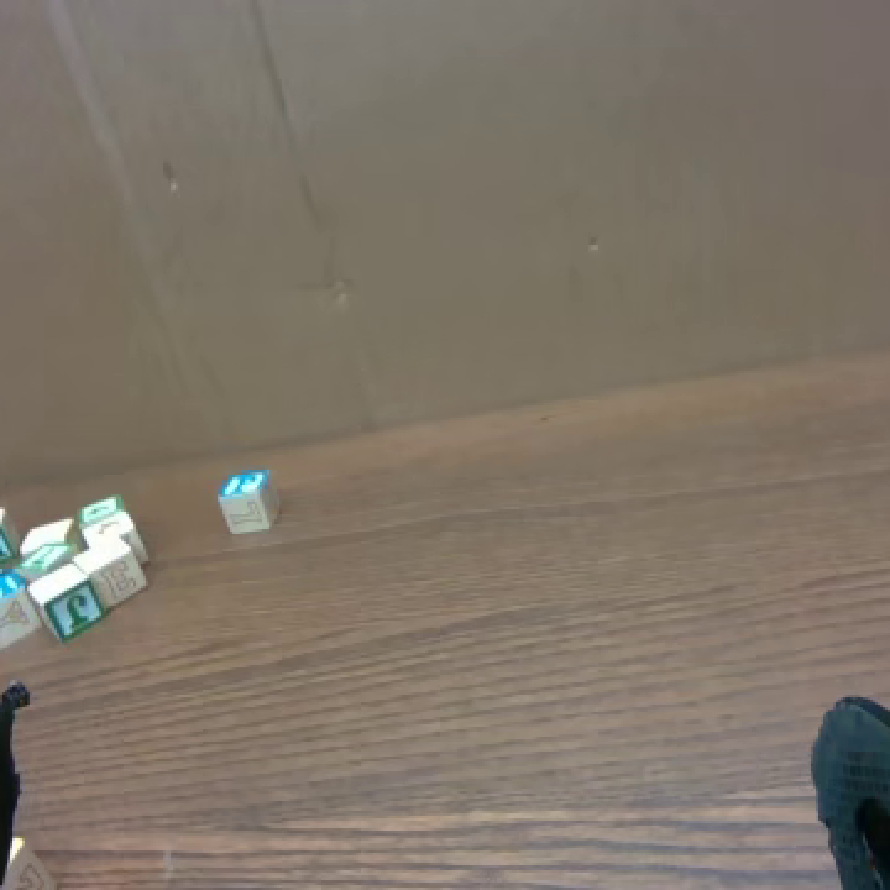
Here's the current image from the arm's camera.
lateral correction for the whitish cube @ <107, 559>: left
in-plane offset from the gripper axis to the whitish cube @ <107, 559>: 8.0 inches to the left, then 7.9 inches down
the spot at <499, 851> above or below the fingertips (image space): below
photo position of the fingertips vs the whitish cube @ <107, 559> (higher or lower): lower
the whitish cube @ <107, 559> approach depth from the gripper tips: 13.6 inches
